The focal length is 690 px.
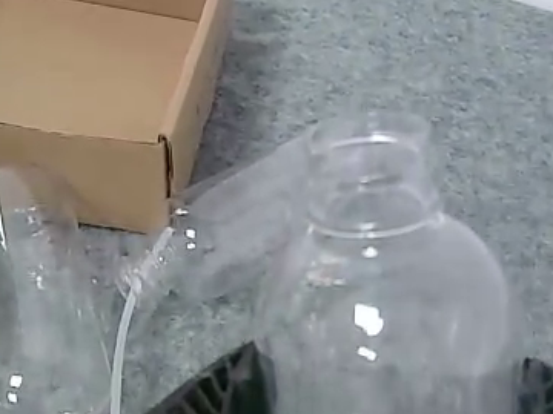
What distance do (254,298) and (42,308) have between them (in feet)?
0.248

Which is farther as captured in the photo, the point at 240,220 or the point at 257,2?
the point at 257,2

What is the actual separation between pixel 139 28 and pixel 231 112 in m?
0.078

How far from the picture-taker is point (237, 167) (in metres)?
0.314

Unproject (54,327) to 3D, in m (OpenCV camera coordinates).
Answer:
(-0.078, 0.043, 0.256)

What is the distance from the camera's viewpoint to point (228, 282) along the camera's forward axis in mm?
274

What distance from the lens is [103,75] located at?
1.147 ft

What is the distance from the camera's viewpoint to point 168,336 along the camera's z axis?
0.844ft

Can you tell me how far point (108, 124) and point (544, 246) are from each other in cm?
20.5

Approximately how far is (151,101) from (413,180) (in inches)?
5.12

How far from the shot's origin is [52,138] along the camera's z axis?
0.818ft

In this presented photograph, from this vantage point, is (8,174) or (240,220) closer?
(8,174)

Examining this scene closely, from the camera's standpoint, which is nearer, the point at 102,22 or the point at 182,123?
the point at 182,123

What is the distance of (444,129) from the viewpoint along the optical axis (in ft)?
1.134

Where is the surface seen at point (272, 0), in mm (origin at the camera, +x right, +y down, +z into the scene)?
(-2, -118, 405)

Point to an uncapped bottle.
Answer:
[372,264]

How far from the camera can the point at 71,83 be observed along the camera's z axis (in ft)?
1.128

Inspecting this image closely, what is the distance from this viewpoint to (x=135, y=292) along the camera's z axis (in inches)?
10.57
